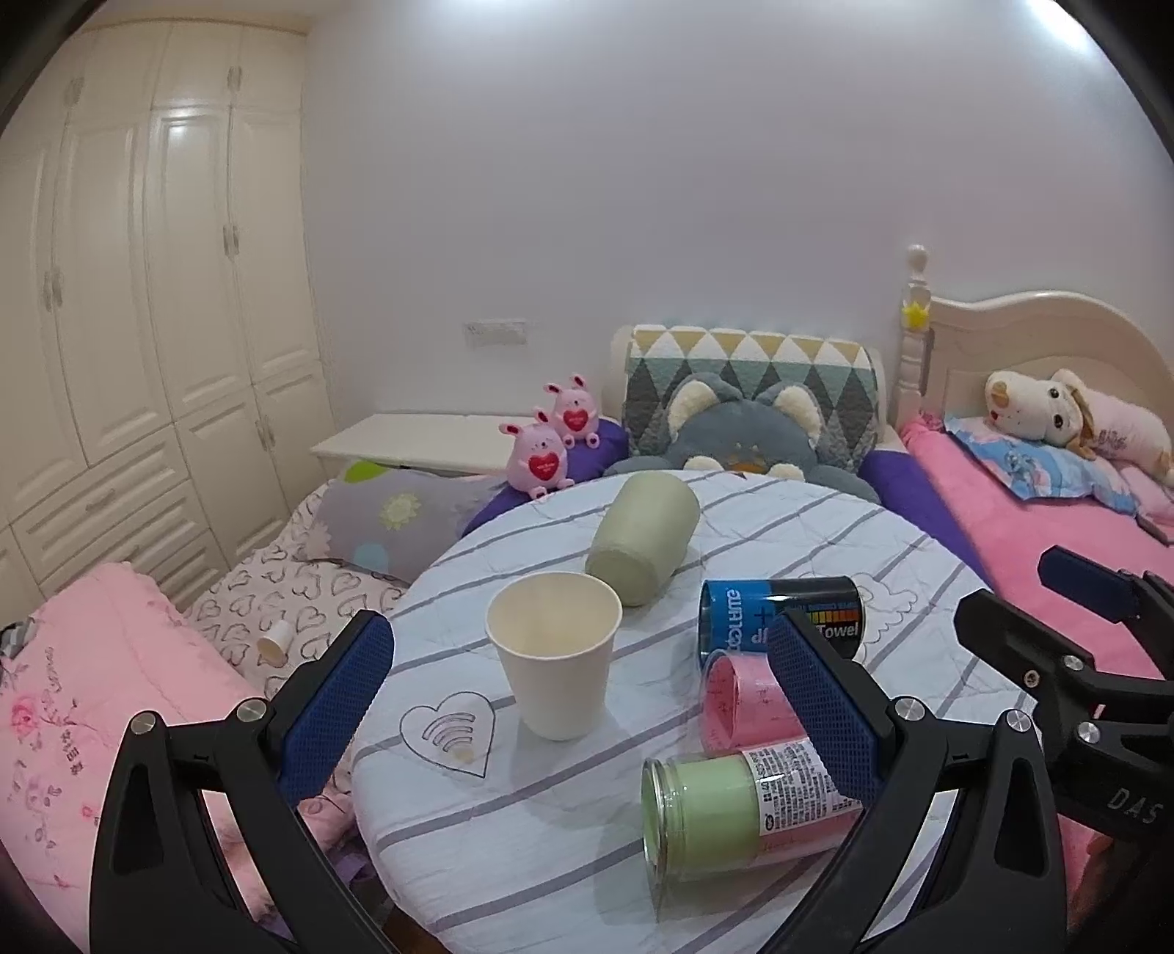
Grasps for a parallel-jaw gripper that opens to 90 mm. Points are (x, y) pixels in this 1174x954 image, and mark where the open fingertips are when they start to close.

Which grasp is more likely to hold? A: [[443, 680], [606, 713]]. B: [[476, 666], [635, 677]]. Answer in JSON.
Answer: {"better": "B", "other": "slips"}

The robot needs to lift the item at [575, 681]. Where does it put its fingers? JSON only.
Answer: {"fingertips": [[478, 655], [635, 636]]}

